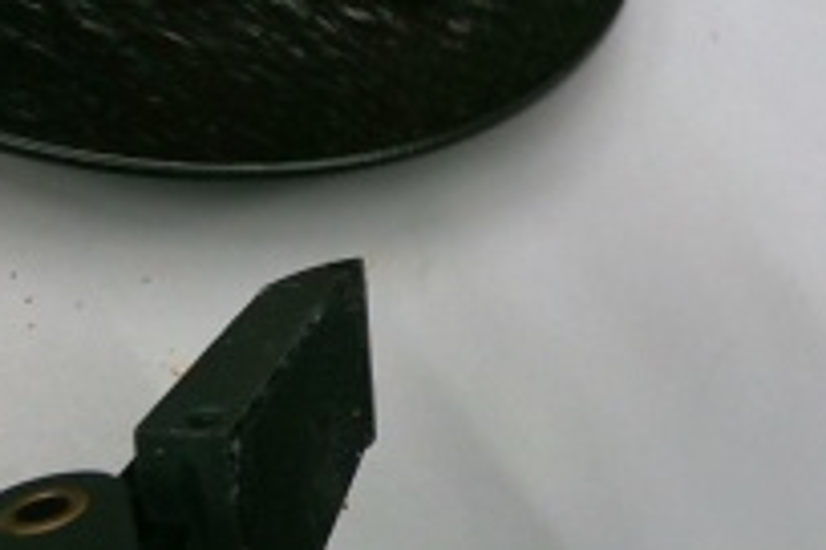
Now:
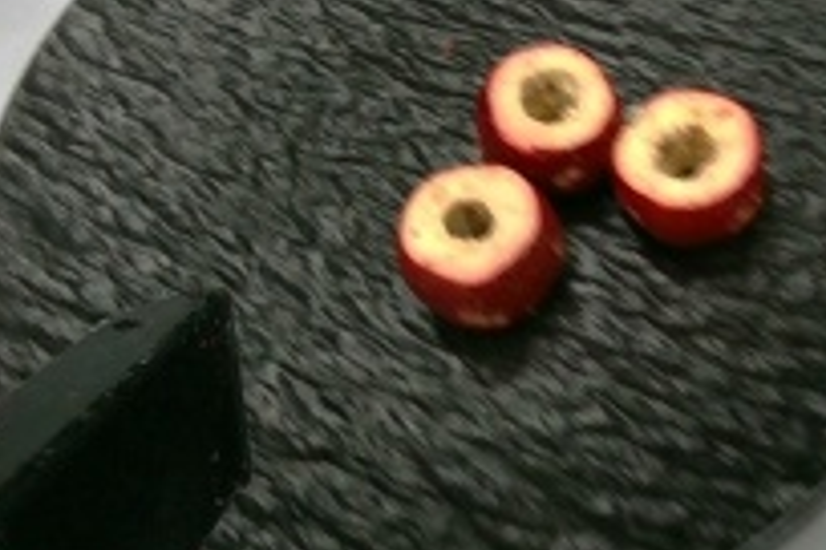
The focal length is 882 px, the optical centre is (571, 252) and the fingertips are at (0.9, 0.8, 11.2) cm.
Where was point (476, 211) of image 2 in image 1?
out of view
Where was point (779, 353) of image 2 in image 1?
[434, 58]
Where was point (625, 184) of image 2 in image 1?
out of view
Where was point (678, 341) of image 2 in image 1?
[349, 29]
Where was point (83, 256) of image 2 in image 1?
out of view
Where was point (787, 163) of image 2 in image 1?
out of view
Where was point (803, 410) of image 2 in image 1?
[438, 91]
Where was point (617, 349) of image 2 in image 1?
[295, 17]
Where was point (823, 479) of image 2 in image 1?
[437, 136]
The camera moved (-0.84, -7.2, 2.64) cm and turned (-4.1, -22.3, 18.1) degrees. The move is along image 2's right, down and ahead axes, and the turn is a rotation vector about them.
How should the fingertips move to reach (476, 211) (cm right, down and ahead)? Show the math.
Match in image 1: out of view, so can't triangulate
Depth by eye ≈ 16.7 cm
Right of the camera = (x − centre x) × depth ÷ focal length = (476 − 571) × 16.7 ÷ 882 = -1.8 cm
Down from the camera = (y − centre y) × depth ÷ focal length = (211 − 252) × 16.7 ÷ 882 = -0.8 cm
From the fingertips = (right, down, depth) − fingertips = (-1.8, -0.8, 16.7) − (0.9, 0.8, 11.2) = (-2.7, -1.6, 5.5) cm
If I closed now, would that point be between the fingertips? no
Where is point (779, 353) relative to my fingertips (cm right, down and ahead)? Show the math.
Match in image 1: (434, 58)
Lens distortion: small
Without the rotation = (434, 58) rotated by (4.1, 22.3, -18.1) degrees = (711, -11)
Parallax in y = -11 − 353 = -364 px
Pixels from centre = -11 − 252 = -263 px
Depth = (focal length × move down − pixels from centre × move ahead) ÷ parallax = (882 × (-7.2) − (-263) × 2.64) ÷ (-364) = (-6350.4 − (-694.32)) ÷ (-364) = -5656.08 ÷ (-364) = 15.5 cm
Right of the camera = (x − centre x) × depth ÷ focal length = (779 − 571) × 15.5 ÷ 882 = 3.7 cm
Down from the camera = (y − centre y) × depth ÷ focal length = (353 − 252) × 15.5 ÷ 882 = 1.8 cm
From the fingertips = (right, down, depth) − fingertips = (3.7, 1.8, 15.5) − (0.9, 0.8, 11.2) = (2.8, 1.0, 4.3) cm
If I closed now, would that point be between the fingertips? no
